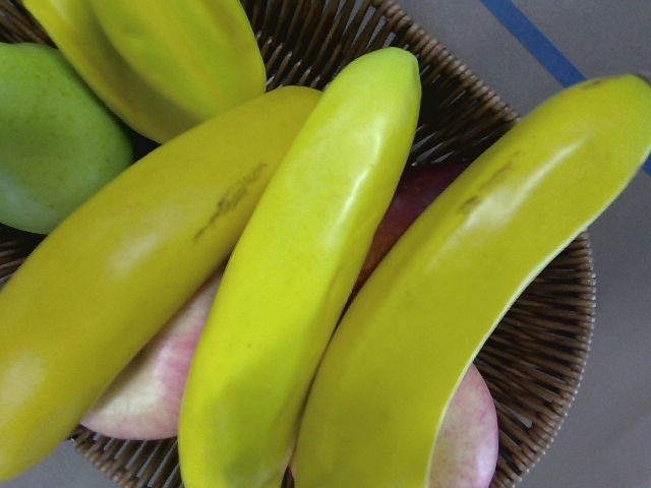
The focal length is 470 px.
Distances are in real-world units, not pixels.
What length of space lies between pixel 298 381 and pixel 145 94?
0.389 feet

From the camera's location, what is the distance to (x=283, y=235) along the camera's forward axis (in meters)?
0.135

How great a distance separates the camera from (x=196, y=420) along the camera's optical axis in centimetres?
14.1

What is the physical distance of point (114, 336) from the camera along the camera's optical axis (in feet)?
0.448

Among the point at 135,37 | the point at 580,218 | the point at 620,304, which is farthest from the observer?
the point at 620,304

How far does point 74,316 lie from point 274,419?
64 mm

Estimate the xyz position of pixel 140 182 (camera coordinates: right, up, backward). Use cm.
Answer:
(-5.6, 1.8, -14.2)

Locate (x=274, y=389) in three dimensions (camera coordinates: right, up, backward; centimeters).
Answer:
(-1.5, -4.3, -13.7)

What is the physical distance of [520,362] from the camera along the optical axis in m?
0.213

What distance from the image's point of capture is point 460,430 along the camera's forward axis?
159mm

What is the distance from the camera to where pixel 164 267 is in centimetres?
13.8

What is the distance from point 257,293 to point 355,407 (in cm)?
4.2

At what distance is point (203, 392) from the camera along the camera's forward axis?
0.139 m

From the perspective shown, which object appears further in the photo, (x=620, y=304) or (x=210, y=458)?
(x=620, y=304)

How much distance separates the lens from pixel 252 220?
0.466 ft

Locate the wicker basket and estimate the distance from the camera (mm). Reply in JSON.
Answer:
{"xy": [544, 401], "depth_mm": 201}

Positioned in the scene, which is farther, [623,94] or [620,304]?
[620,304]
